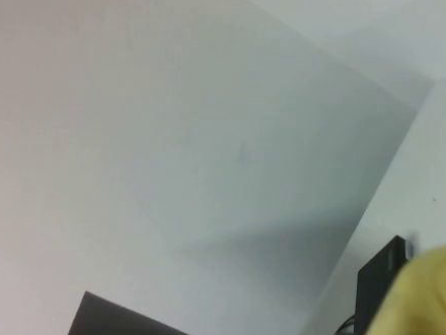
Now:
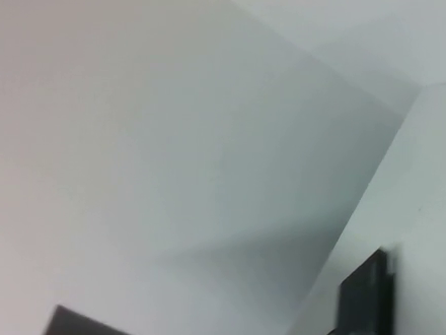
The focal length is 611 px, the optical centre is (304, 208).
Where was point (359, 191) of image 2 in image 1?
[376, 181]
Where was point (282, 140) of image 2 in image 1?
[300, 133]
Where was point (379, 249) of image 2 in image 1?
[396, 236]
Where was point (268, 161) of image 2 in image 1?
[287, 154]
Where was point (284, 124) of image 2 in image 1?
[302, 117]
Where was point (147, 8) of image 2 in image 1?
[169, 7]
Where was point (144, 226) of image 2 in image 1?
[169, 218]
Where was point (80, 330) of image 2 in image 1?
[112, 316]
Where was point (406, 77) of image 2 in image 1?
[421, 69]
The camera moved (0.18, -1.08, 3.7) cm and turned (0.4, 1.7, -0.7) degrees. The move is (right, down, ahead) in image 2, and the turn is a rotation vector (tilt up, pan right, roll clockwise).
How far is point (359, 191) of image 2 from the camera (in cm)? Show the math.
Match in image 1: (376, 181)
Lens distortion: small
With the camera's turn undone = (376, 181) rotated by (-0.4, -1.7, 0.7) degrees = (358, 186)
Parallax in y = 186 - 191 = -5 px, too small to triangulate
Depth ≈ 137.6 cm
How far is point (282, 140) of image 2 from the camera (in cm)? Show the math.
Match in image 1: (300, 133)
Lens distortion: small
With the camera's turn undone = (300, 133) rotated by (-0.4, -1.7, 0.7) degrees = (283, 137)
Parallax in y = 137 - 140 = -3 px, too small to triangulate
Depth ≈ 129.9 cm
